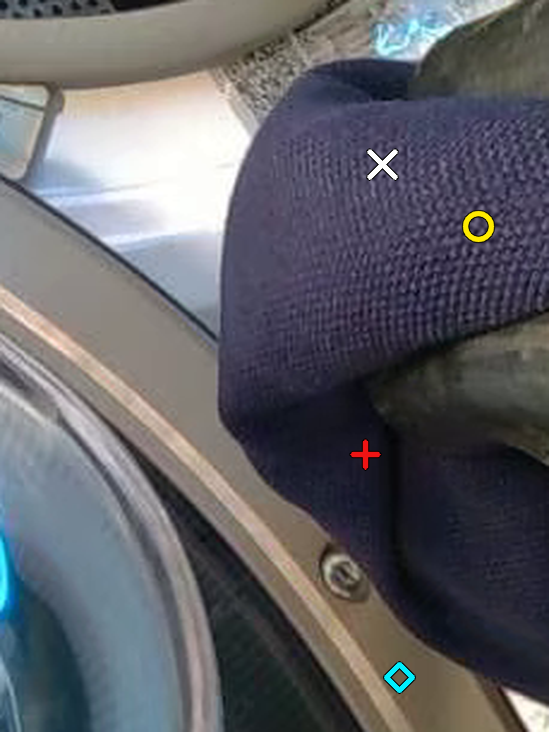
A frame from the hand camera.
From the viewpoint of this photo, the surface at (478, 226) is 62mm away.
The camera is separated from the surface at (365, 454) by 99mm.
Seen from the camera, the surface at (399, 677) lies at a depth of 182mm.
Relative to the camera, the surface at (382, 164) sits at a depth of 68mm.
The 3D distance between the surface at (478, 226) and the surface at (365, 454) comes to 42mm.
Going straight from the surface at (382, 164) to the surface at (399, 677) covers 136mm.
